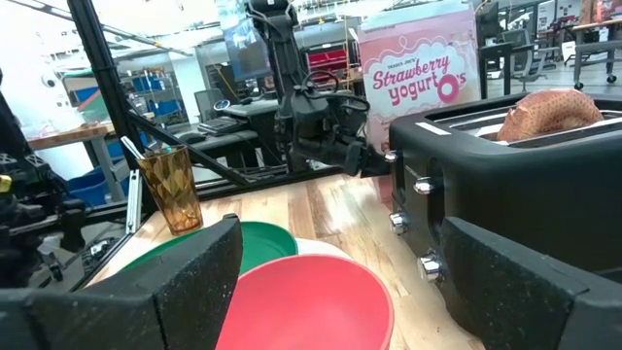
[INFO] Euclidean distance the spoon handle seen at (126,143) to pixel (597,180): 30 inches
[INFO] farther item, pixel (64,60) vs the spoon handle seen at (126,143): pixel (64,60)
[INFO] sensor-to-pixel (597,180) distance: 8 inches
